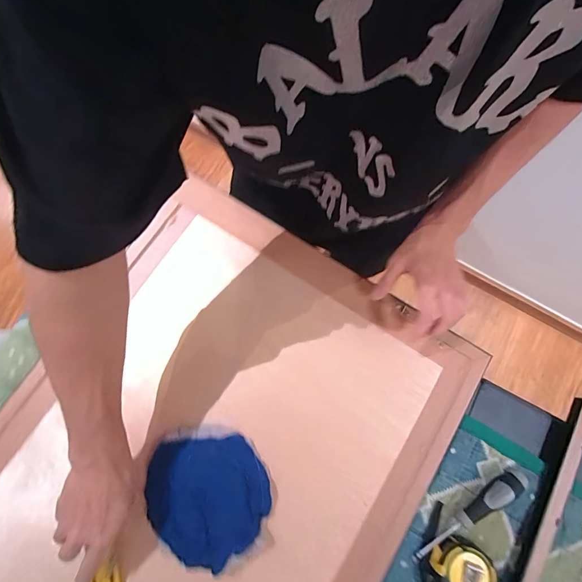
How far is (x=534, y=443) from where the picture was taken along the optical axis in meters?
0.465

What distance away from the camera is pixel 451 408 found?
451 mm

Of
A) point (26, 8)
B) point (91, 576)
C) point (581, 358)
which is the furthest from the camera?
point (581, 358)

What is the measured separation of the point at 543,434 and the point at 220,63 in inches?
22.91

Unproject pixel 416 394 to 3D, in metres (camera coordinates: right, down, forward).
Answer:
(0.170, 0.139, 0.458)

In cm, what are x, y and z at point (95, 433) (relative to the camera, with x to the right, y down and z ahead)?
(-18.3, 13.3, 31.9)

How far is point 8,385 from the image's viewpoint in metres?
0.451

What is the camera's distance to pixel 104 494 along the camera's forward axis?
1.116 ft

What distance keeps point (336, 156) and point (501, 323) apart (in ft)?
3.801

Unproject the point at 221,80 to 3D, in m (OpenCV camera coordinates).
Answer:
(-0.049, -0.148, 0.243)

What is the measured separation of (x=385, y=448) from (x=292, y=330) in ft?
0.644

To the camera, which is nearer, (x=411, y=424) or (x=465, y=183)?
(x=465, y=183)

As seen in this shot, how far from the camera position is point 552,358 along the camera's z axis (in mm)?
1258

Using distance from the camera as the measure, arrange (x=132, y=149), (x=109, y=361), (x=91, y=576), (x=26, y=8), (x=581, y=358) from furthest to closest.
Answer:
1. (x=581, y=358)
2. (x=91, y=576)
3. (x=109, y=361)
4. (x=132, y=149)
5. (x=26, y=8)

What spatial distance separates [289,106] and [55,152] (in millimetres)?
169

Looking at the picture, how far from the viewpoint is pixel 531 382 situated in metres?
1.235

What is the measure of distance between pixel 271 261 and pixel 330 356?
159mm

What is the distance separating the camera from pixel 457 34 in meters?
0.212

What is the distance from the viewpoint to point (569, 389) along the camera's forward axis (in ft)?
4.004

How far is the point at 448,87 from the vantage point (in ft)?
0.765

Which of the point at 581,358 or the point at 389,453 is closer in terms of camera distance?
the point at 389,453

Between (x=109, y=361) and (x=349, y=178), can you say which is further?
(x=349, y=178)

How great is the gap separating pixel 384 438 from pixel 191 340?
28.8 cm
